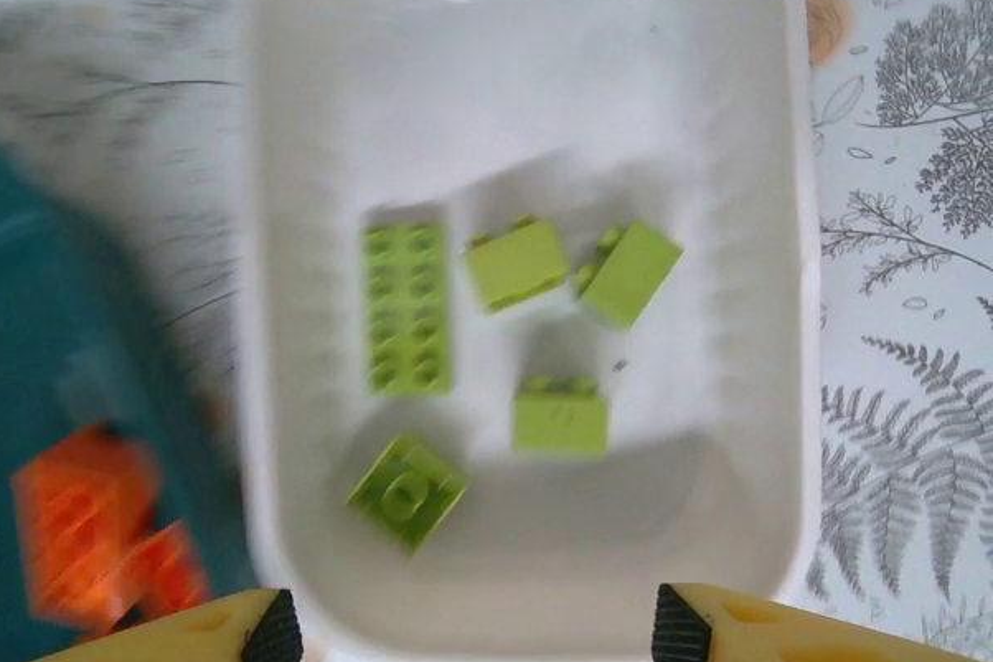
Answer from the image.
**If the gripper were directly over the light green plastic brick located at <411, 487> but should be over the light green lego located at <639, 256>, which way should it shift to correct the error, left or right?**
right

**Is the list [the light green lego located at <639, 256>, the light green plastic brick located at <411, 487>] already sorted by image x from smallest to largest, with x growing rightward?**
no

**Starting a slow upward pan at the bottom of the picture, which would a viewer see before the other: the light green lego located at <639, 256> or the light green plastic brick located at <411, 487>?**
the light green plastic brick

